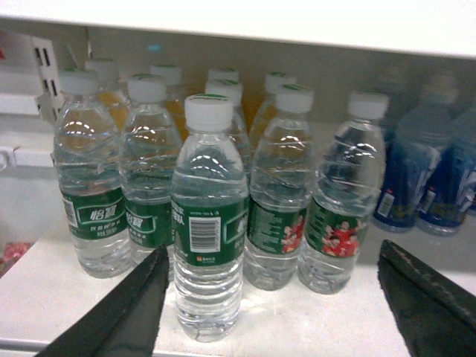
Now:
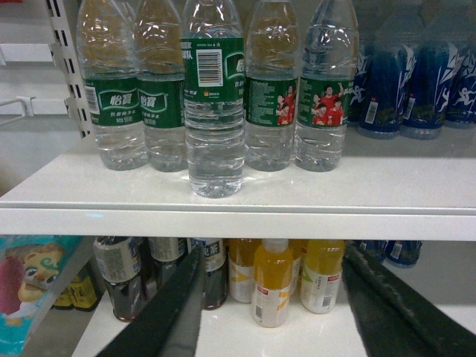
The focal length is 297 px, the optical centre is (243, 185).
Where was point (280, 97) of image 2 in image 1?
[287, 227]
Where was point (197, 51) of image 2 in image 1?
[190, 219]
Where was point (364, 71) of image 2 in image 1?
hidden
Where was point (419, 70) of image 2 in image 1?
[444, 167]
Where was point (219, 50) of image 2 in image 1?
[218, 218]
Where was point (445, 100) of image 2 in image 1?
[469, 200]
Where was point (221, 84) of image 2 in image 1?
[218, 249]
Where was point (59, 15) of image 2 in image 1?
[48, 65]
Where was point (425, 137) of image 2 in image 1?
[444, 235]
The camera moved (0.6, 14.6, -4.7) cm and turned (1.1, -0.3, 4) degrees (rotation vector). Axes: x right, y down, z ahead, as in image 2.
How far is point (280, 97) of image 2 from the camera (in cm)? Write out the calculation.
In image 1: (287, 227)
Lens distortion: small
Without the rotation = (287, 227) rotated by (-1.1, 0.3, -4) degrees = (292, 230)
Parallax in y = 230 − 97 = 133 px
Pixels from centre = 230 − 185 = 45 px
Depth = (focal length × move down − pixels from centre × move ahead) / parallax = (297 × 14.6 − 45 × (-4.7)) / 133 = (4336.2 − (-211.5)) / 133 = 4547.7 / 133 = 34.2 cm
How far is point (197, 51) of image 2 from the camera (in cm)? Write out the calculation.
In image 1: (190, 219)
Lens distortion: small
Without the rotation = (190, 219) rotated by (-1.1, 0.3, -4) degrees = (194, 228)
Parallax in y = 228 − 51 = 177 px
Pixels from centre = 228 − 185 = 43 px
Depth = (focal length × move down − pixels from centre × move ahead) / parallax = (297 × 14.6 − 43 × (-4.7)) / 177 = (4336.2 − (-202.1)) / 177 = 4538.3 / 177 = 25.6 cm
